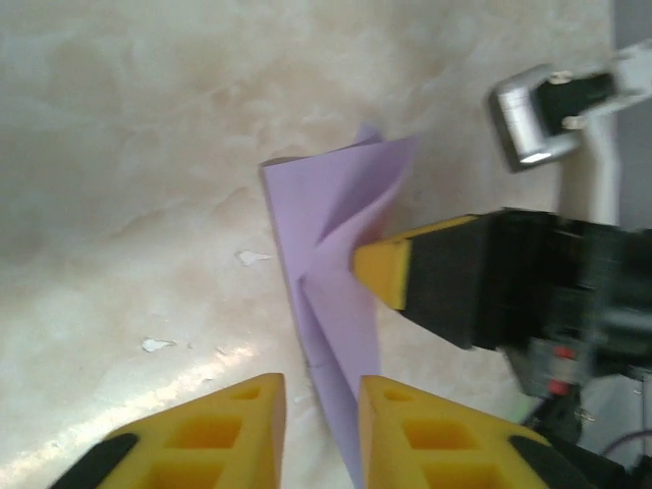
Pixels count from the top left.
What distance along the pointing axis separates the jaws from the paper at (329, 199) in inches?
approx. 4.7 inches
